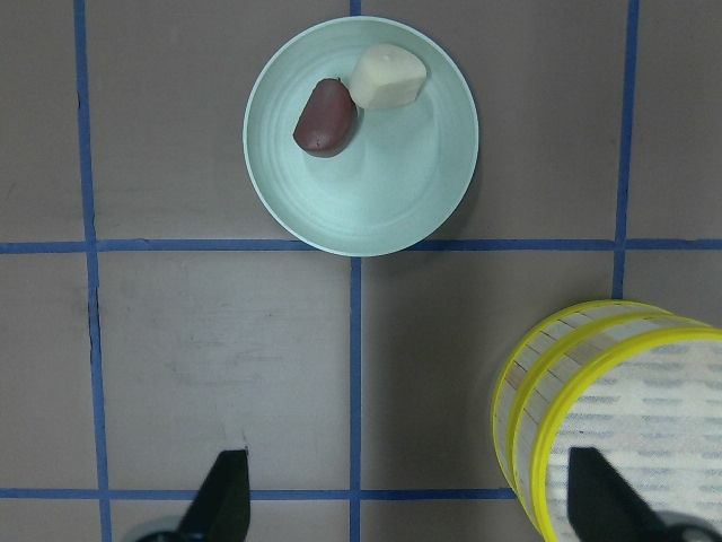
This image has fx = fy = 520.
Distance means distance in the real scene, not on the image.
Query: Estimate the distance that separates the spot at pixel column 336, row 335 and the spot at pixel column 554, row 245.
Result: 0.217 meters
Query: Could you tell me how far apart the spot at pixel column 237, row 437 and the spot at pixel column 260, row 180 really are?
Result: 0.243 meters
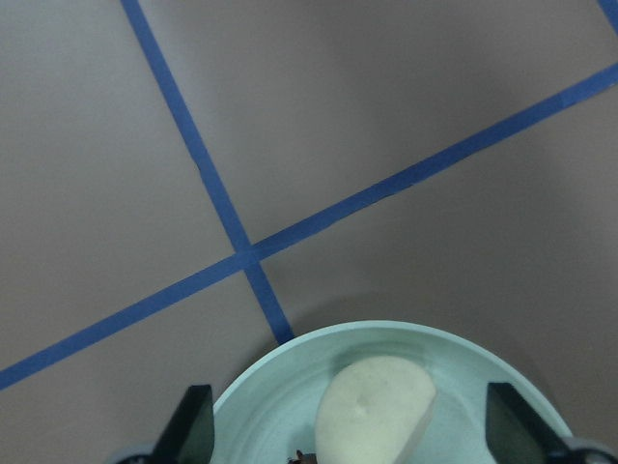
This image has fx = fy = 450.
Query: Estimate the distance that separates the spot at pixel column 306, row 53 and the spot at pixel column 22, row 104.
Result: 0.172 meters
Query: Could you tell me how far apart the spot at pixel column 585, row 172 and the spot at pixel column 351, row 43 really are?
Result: 0.148 meters
